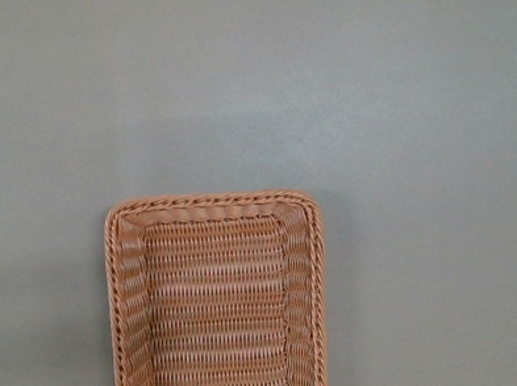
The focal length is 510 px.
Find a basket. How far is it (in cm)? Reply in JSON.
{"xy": [216, 273], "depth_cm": 62.9}
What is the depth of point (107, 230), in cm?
57.0
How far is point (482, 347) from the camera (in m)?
0.649
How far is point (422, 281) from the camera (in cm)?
64.0
